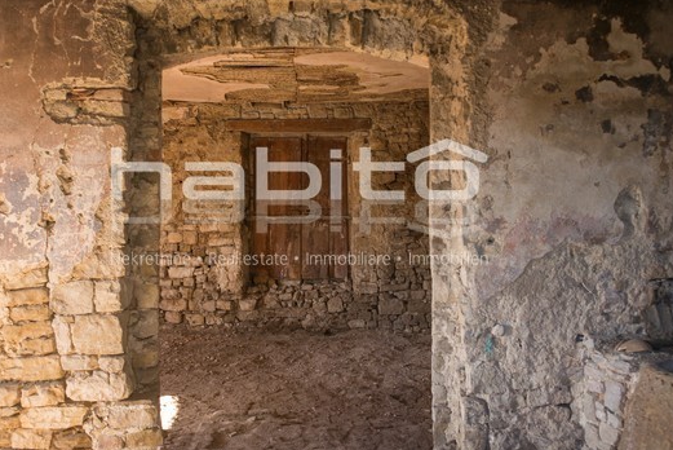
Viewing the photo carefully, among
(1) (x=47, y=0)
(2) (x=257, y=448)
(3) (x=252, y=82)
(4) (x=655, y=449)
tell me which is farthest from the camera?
(3) (x=252, y=82)

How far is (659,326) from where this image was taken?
3.04 meters

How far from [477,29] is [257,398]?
3.24 metres

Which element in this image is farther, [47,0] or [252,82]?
[252,82]

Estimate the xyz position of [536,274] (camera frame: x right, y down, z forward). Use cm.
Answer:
(95, 23, 301)

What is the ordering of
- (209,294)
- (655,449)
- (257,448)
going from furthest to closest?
(209,294) > (257,448) > (655,449)

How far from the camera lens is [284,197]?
736cm

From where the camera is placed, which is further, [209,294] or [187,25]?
[209,294]

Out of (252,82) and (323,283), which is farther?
(323,283)

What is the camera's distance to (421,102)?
7105 millimetres

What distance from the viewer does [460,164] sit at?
3.02 meters

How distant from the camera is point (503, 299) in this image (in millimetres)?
3011

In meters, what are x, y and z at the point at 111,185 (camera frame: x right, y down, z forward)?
(-1.08, -0.19, 2.87)

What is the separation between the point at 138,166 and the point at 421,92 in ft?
14.3

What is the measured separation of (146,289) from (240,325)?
13.5 ft

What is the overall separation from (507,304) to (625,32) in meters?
1.42

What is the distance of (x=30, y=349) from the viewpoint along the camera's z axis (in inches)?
113

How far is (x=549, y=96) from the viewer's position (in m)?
3.00

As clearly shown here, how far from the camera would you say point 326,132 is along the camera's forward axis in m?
7.21

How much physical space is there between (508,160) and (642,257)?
2.59 ft

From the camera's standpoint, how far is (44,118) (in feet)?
9.30

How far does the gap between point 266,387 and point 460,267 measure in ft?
8.69

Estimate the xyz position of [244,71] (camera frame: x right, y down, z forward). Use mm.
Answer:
(-837, -1390, 5499)
